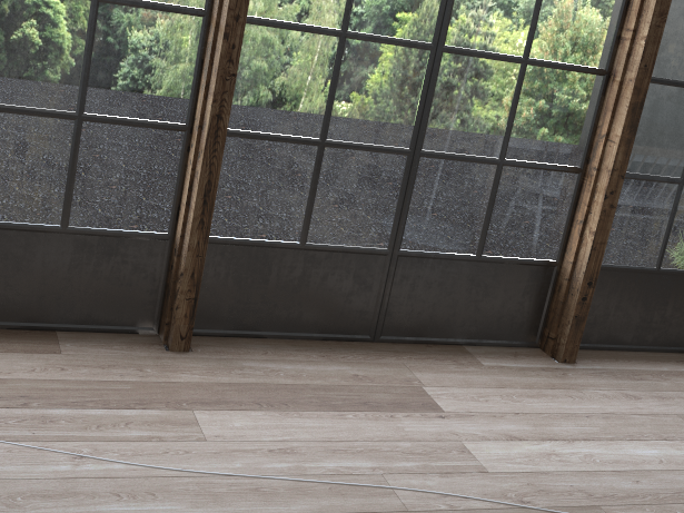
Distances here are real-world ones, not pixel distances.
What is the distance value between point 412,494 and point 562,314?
5.27 ft

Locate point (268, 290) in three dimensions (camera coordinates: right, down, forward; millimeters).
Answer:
(-297, 138, 3987)

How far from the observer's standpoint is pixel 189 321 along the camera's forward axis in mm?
3739

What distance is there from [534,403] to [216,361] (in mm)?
1265

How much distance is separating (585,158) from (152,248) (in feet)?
6.26

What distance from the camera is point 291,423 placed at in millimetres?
3420

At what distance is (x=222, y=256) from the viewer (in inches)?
152

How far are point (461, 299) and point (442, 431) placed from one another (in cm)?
87

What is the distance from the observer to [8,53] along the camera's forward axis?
3284 millimetres

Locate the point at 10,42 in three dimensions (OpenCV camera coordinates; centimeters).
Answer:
(-115, -73, 327)

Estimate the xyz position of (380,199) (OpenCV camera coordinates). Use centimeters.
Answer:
(16, -23, 403)

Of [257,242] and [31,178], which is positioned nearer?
[31,178]

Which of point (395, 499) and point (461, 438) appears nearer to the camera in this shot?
point (395, 499)

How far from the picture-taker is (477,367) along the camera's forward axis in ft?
13.9

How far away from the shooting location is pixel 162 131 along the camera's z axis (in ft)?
11.8

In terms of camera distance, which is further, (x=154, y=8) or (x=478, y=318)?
(x=478, y=318)

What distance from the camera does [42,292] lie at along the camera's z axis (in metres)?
3.64

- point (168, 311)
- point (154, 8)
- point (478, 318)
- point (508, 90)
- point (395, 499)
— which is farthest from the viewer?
point (478, 318)

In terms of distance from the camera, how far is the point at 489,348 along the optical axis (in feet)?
14.7

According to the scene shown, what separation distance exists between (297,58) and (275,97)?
170mm

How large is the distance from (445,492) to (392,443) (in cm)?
30

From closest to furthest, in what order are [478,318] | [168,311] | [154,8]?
[154,8] < [168,311] < [478,318]

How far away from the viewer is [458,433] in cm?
362
